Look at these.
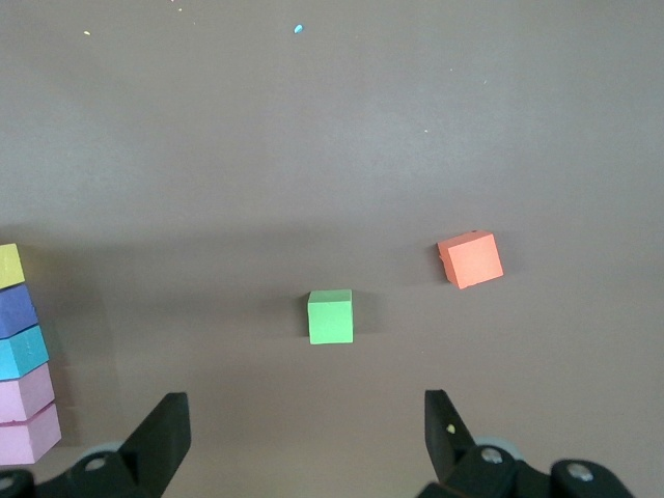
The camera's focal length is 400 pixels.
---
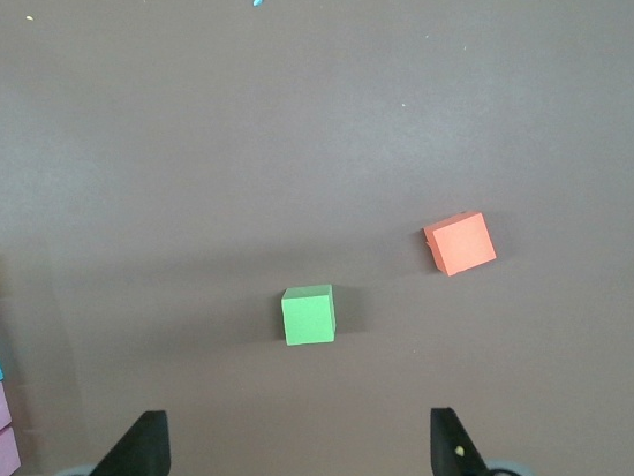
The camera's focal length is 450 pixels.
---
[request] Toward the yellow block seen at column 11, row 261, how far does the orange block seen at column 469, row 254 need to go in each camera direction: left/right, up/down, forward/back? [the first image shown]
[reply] Left 65.0cm, down 1.1cm, forward 5.4cm
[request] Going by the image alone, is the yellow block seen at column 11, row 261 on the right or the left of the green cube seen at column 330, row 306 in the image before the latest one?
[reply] Left
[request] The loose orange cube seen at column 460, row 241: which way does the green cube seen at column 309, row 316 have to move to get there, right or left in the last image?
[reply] Right
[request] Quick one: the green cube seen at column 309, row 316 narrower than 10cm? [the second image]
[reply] Yep
